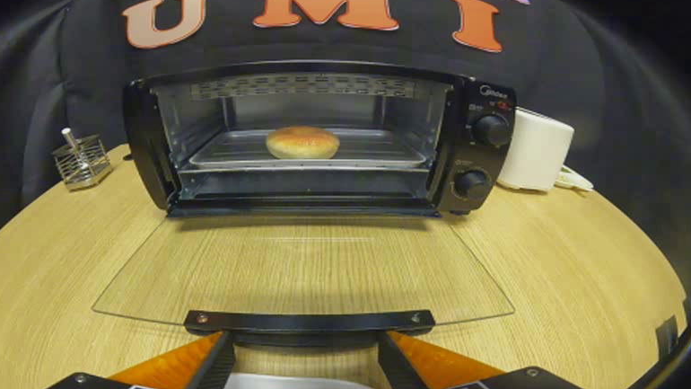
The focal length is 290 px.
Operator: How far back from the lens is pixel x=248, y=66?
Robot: 219 millimetres
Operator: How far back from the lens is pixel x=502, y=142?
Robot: 230 millimetres
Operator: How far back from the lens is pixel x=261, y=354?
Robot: 152 millimetres
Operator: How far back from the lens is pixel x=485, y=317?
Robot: 191 millimetres
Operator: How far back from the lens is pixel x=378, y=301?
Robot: 204 millimetres
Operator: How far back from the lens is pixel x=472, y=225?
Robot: 305 millimetres
